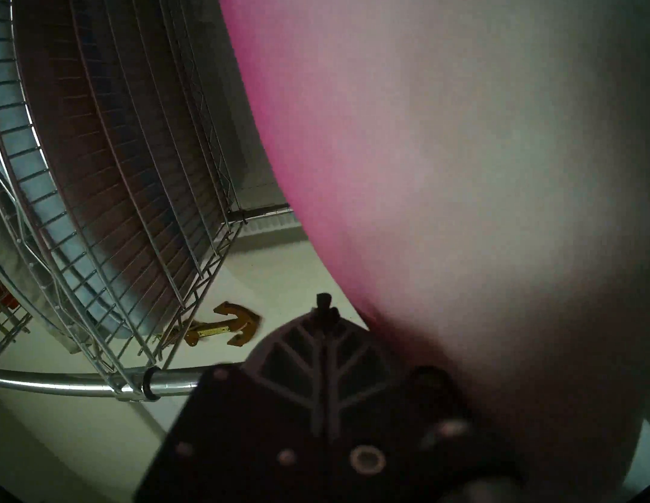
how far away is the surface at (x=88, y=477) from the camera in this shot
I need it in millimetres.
around 1554 mm
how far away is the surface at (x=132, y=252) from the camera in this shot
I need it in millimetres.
around 310 mm
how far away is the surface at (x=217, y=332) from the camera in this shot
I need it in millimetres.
around 859 mm
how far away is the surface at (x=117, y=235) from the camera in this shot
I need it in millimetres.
around 289 mm
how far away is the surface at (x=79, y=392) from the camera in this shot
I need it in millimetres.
around 263 mm
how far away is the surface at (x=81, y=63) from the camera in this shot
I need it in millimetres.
around 241 mm
